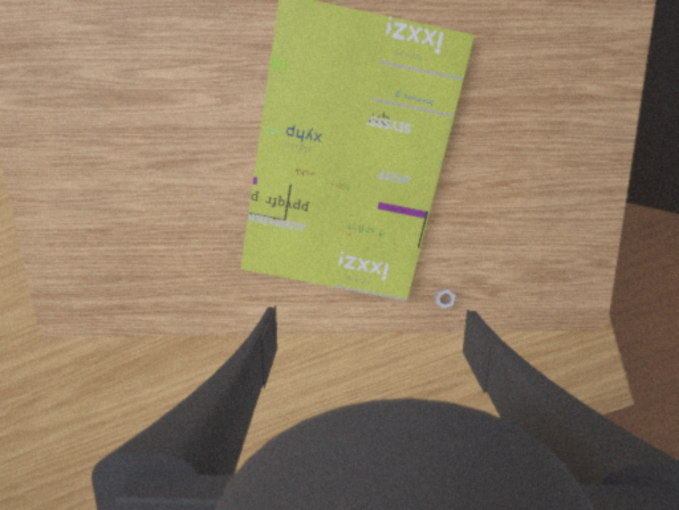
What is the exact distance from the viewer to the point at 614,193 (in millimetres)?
363

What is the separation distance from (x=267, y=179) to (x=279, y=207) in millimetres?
25

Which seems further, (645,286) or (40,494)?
(645,286)

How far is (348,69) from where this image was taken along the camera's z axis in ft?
1.085

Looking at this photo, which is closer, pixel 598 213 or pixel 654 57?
pixel 598 213

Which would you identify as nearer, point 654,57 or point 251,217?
point 251,217

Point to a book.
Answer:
[350,146]

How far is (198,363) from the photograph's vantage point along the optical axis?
413 mm

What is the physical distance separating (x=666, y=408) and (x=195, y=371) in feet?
4.670

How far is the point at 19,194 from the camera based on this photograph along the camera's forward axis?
0.373 meters

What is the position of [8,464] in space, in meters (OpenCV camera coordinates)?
(-0.349, 0.221, 0.447)

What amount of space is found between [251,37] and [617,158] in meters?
0.317

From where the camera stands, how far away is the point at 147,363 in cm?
41.4

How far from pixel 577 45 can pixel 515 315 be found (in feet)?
0.753

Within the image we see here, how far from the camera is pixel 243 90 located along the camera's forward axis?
0.347 metres

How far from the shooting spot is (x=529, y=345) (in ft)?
1.315

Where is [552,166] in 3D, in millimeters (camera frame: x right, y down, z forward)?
(180, -74, 358)

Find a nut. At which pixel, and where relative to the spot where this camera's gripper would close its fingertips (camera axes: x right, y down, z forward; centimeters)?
(448,300), offset (8.8, 1.5, 23.3)

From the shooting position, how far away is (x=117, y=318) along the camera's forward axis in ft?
1.317
